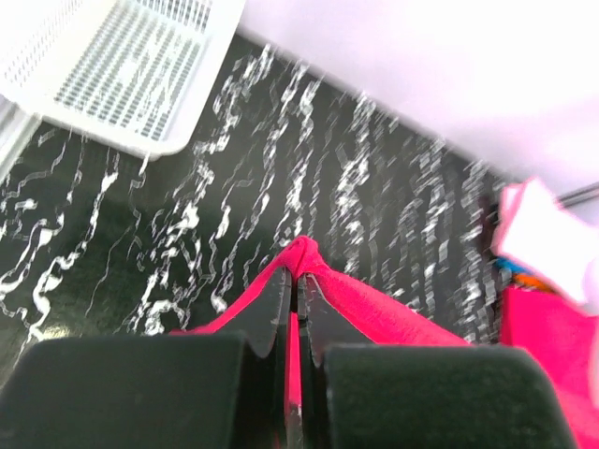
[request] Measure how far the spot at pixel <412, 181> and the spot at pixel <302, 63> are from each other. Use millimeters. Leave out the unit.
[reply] 347
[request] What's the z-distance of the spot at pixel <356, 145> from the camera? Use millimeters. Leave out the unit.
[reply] 763
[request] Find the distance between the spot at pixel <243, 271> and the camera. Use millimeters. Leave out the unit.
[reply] 573
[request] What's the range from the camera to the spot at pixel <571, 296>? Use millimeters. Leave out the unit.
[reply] 840
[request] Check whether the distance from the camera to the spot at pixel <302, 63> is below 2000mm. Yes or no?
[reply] yes
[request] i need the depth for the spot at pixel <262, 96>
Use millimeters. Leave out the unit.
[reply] 694
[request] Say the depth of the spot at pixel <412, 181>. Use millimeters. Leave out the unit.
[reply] 805
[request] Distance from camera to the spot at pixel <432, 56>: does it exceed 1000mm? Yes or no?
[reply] no
